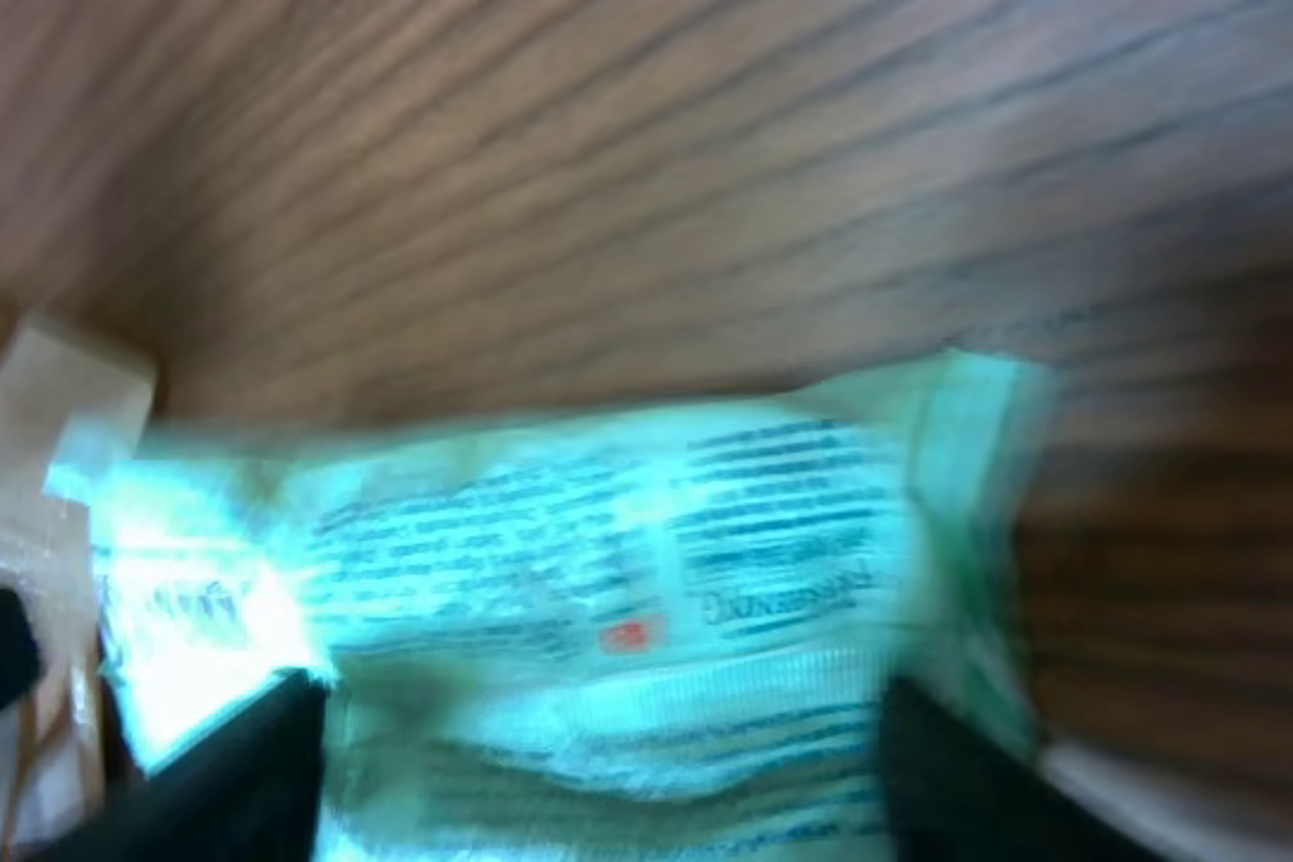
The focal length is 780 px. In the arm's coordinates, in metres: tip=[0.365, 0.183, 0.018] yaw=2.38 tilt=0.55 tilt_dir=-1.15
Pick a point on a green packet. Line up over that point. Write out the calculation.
Green packet: pixel (606, 602)
Going straight down, the gripper lands at: (642, 691)
Error right in the picture ~ -0.005 m
Error up in the picture ~ 0.010 m
Picture right, in the arm's axes = (cos(yaw), sin(yaw)) = (cos(2.38), sin(2.38)) = (-0.724, 0.690)
Picture up, in the arm's axes = (-sin(yaw), cos(yaw)) = (-0.690, -0.724)
Move = error right * picture right + error up * picture up = -0.005 * (-0.724, 0.690) + 0.010 * (-0.690, -0.724) = (-0.003, -0.011) m
Goal = tip + move = (0.365, 0.183) + (-0.003, -0.011) = (0.362, 0.172) m
Distance to move = sqrt((-0.003)**2 + (-0.011)**2) = 0.011 m
Lined up to begin with (within 0.02 m)? 0.011 < 0.02, so yes
